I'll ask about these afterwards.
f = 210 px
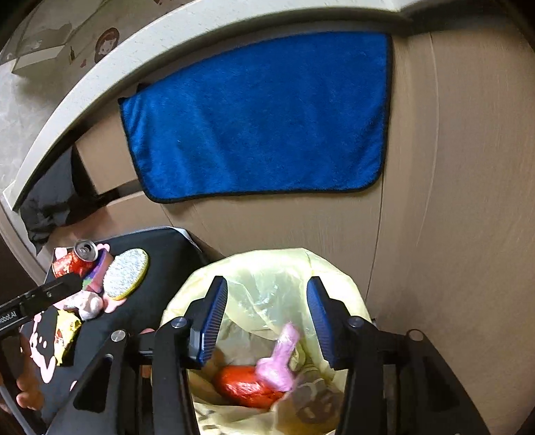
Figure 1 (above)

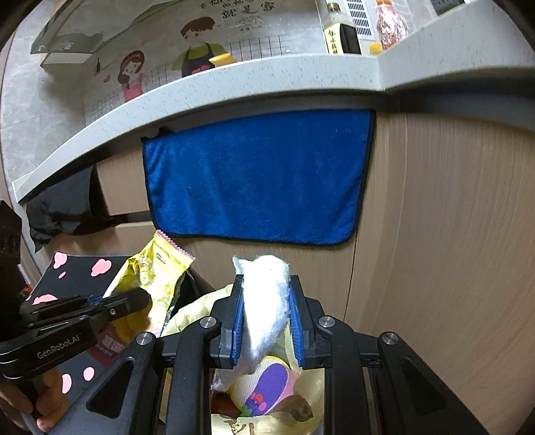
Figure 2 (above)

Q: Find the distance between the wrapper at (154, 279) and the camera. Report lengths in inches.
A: 6.2 inches
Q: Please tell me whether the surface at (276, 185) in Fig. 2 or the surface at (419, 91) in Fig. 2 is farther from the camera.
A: The surface at (276, 185) in Fig. 2
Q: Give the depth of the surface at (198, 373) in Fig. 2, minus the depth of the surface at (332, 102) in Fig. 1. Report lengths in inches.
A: -6.6 inches
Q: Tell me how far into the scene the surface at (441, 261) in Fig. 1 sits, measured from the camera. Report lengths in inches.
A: 7.9 inches
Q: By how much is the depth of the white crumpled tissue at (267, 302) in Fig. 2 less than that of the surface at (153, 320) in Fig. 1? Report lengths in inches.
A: 5.2 inches
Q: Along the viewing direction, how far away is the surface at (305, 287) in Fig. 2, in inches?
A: 15.8 inches
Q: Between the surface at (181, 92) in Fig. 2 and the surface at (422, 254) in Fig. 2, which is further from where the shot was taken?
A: The surface at (181, 92) in Fig. 2
